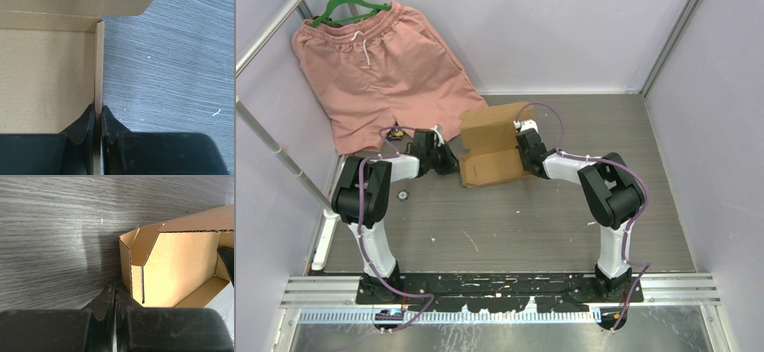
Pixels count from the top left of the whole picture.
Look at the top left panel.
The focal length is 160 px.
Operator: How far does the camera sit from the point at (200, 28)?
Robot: Around 17.4 centimeters
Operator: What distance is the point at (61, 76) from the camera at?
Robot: Around 14.1 centimeters
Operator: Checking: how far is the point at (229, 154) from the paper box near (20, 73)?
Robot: Around 24.6 centimeters
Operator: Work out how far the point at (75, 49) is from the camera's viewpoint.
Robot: Around 14.2 centimeters
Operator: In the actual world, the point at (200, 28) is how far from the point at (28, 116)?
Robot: Around 19.3 centimeters
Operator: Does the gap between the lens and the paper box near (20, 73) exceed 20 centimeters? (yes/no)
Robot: No
